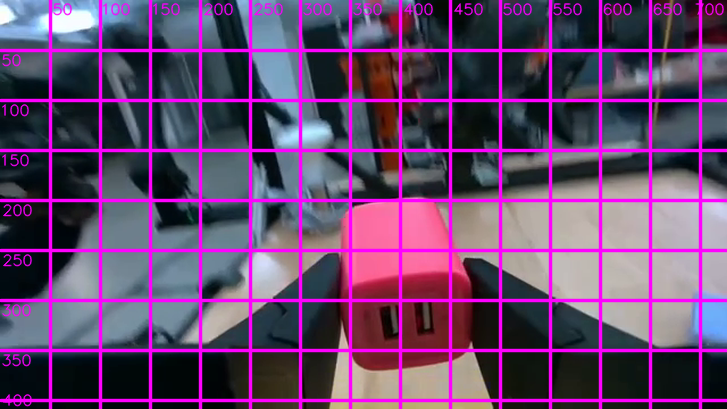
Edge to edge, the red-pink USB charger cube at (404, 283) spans 29 millimetres.
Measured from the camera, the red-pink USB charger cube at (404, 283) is 82 millimetres away.
